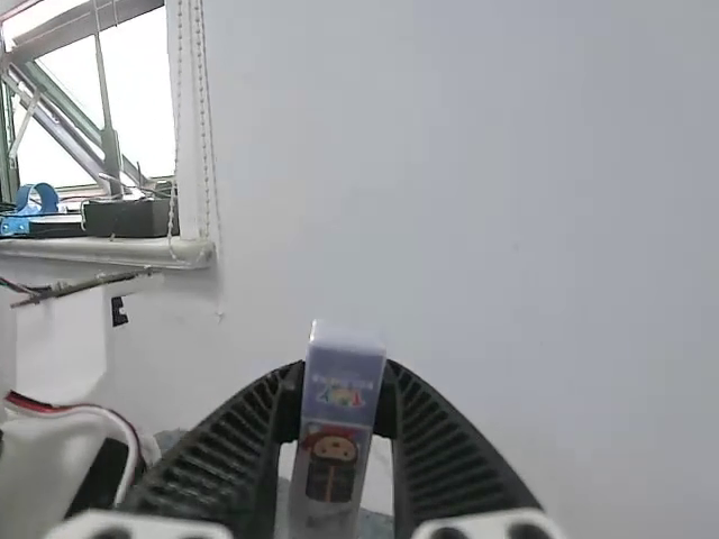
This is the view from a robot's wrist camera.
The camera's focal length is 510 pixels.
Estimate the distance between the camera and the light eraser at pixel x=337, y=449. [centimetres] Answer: 11.8 cm
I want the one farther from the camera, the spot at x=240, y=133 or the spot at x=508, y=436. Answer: The spot at x=240, y=133
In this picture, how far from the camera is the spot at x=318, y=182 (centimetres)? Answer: 48.1 cm
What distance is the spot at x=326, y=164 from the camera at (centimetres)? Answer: 47.3 cm
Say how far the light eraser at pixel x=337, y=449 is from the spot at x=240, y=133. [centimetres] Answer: 46.6 cm
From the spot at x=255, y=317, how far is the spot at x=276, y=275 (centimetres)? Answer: 6.1 cm
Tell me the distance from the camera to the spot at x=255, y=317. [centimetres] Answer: 55.4 cm
